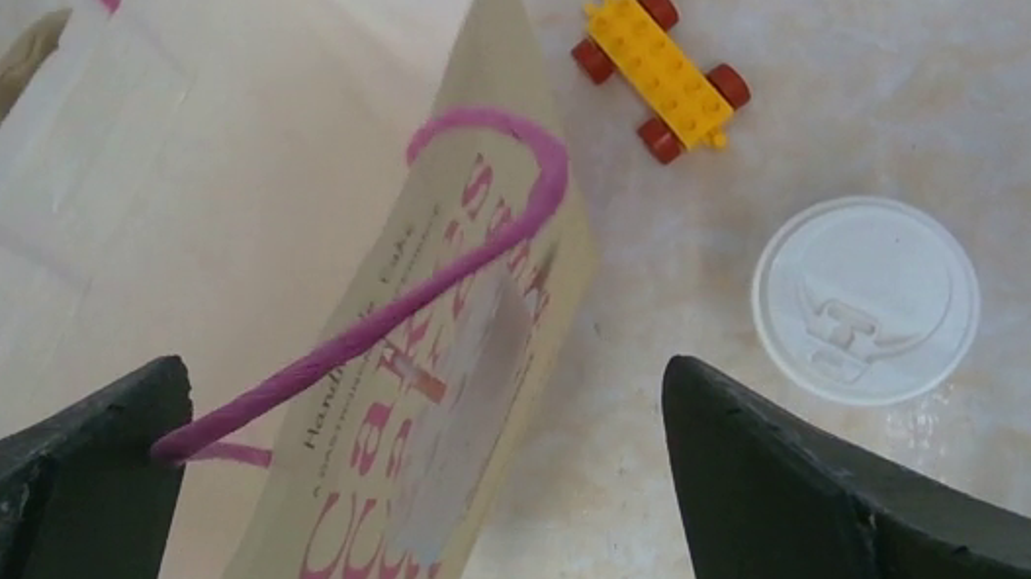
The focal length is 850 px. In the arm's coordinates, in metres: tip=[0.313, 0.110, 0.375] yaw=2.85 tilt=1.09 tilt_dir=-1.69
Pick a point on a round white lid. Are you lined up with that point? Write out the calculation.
Round white lid: at (865, 280)
Going straight down, the gripper lands at: (632, 402)
Gap right in the image ≈ 0.110 m
Gap up in the image ≈ 0.048 m
Image right, in the arm's axes = (cos(yaw), sin(yaw)) = (cos(2.85), sin(2.85)) = (-0.958, 0.287)
Image up, in the arm's axes = (-sin(yaw), cos(yaw)) = (-0.287, -0.958)
Move = gap right · image right + gap up · image up = 0.110 · (-0.958, 0.287) + 0.048 · (-0.287, -0.958) = (-0.119, -0.014) m
Goal = tip + move = (0.313, 0.110) + (-0.119, -0.014) = (0.194, 0.096) m
Distance to move = √((-0.119)² + (-0.014)²) = 0.120 m
Lined up (within 0.02 m)? 0.120 ≥ 0.02, so no
